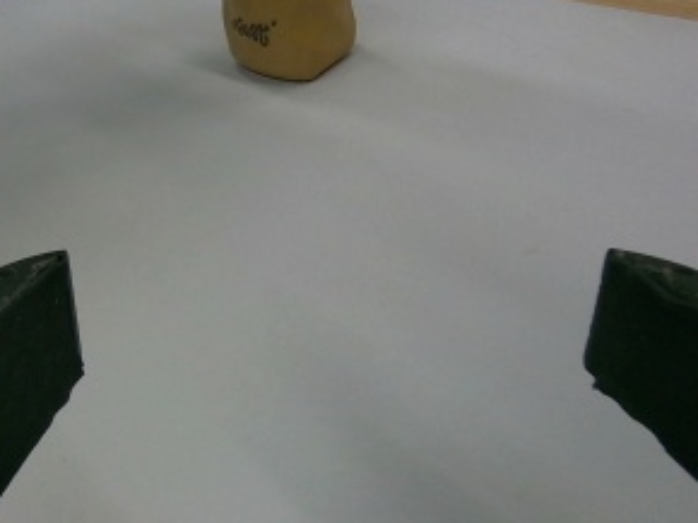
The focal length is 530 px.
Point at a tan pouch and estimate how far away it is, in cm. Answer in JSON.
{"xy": [290, 15], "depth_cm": 29.6}
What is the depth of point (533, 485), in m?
0.144
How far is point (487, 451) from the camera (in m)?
0.152
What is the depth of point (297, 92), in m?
0.318
